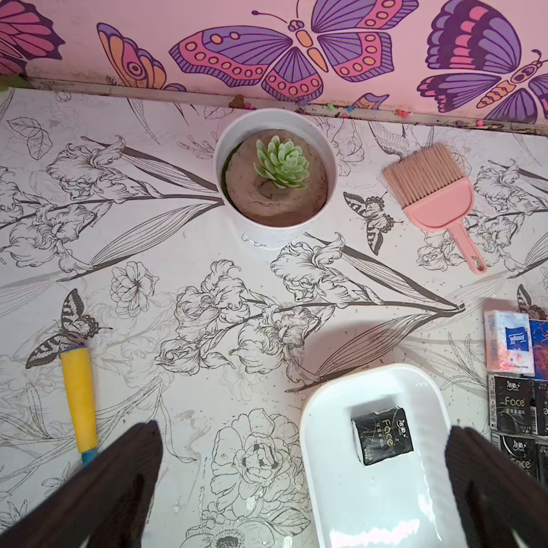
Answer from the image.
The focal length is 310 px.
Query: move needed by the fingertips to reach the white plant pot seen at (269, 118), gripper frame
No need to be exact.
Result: 42 mm to the left, 73 mm up, 307 mm forward
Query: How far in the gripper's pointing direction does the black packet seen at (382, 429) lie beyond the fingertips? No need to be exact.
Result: 179 mm
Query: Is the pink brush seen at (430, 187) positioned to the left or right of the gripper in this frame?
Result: Right
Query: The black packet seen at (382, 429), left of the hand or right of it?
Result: Right
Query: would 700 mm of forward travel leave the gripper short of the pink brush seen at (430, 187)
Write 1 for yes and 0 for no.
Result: 0
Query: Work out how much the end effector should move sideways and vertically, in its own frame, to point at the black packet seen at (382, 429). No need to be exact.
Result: 86 mm to the right, 230 mm down
